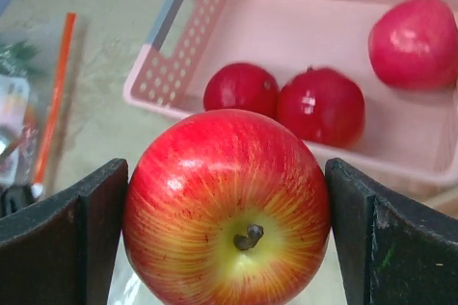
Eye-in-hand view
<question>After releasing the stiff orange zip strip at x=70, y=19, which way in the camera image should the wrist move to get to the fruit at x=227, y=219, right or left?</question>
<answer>Right</answer>
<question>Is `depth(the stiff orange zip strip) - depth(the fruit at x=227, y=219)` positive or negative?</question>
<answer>Positive</answer>
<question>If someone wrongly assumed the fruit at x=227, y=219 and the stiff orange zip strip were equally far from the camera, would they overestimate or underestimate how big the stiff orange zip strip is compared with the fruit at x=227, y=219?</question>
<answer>Underestimate</answer>
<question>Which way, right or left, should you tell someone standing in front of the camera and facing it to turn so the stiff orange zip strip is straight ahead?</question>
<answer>Right</answer>
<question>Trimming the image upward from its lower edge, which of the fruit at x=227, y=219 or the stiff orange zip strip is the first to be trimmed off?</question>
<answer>The fruit</answer>
